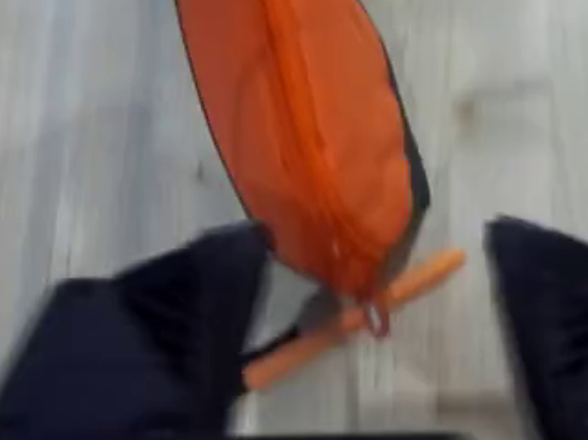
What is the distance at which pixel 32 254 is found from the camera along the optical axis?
34.7 centimetres

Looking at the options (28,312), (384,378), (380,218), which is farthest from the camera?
(28,312)

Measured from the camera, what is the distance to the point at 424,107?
0.313 metres

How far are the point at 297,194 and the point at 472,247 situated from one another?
10.3 cm

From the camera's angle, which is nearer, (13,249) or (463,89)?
(463,89)

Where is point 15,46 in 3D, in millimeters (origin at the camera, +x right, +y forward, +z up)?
(-143, 367, 91)

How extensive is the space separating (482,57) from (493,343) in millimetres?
133

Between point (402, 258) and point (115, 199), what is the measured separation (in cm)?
14.3

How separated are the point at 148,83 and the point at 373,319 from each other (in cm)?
16.3

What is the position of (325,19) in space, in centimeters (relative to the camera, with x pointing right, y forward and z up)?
(1.2, 24.5, 7.4)

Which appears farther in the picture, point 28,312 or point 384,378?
point 28,312

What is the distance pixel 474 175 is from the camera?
303 millimetres

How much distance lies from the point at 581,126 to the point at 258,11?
6.25 inches

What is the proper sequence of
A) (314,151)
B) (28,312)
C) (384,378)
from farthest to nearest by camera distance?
(28,312) > (384,378) > (314,151)

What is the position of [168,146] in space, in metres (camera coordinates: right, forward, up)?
(-0.061, 0.339, 0.036)

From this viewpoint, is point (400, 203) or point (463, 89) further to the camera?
point (463, 89)

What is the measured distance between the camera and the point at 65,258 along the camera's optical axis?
0.343 m

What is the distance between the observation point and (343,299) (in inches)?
12.10

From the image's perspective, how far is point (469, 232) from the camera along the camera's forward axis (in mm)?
299

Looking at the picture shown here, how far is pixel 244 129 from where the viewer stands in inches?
10.04

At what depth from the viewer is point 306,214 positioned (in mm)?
238

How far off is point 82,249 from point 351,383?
145 millimetres

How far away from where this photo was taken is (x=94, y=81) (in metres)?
0.353
